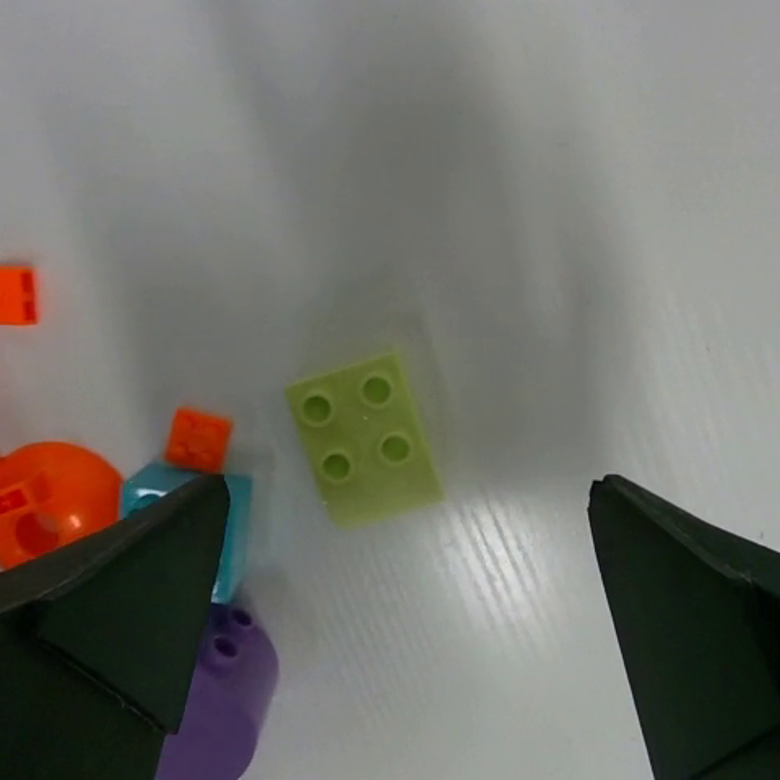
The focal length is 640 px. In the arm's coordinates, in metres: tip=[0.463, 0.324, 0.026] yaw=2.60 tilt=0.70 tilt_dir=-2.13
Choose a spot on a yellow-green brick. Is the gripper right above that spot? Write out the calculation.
Yellow-green brick: pixel (361, 431)
Where the gripper would land: (405, 467)
Gap right in the picture ≈ -0.011 m
Gap up in the picture ≈ 0.010 m
Picture right, in the arm's axes = (cos(yaw), sin(yaw)) = (cos(2.60), sin(2.60)) = (-0.857, 0.516)
Picture up, in the arm's axes = (-sin(yaw), cos(yaw)) = (-0.516, -0.857)
Move = gap right · picture right + gap up · picture up = -0.011 · (-0.857, 0.516) + 0.010 · (-0.516, -0.857) = (0.004, -0.014) m
New position = tip + move = (0.463, 0.324) + (0.004, -0.014) = (0.467, 0.310) m
Length of the move = √(0.004² + (-0.014)²) = 0.015 m
Lined up (within 0.02 m)? 0.015 < 0.02, so yes
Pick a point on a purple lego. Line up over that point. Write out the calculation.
Purple lego: pixel (213, 746)
Where the gripper would land: (405, 467)
Gap right in the picture ≈ -0.052 m
Gap up in the picture ≈ -0.074 m
Picture right, in the arm's axes = (cos(yaw), sin(yaw)) = (cos(2.60), sin(2.60)) = (-0.857, 0.516)
Picture up, in the arm's axes = (-sin(yaw), cos(yaw)) = (-0.516, -0.857)
Move = gap right · picture right + gap up · picture up = -0.052 · (-0.857, 0.516) + (-0.074) · (-0.516, -0.857) = (0.083, 0.037) m
New position = tip + move = (0.463, 0.324) + (0.083, 0.037) = (0.546, 0.361) m
Length of the move = √(0.083² + 0.037²) = 0.091 m
Lined up before moving (within 0.02 m)? 0.091 ≥ 0.02, so no
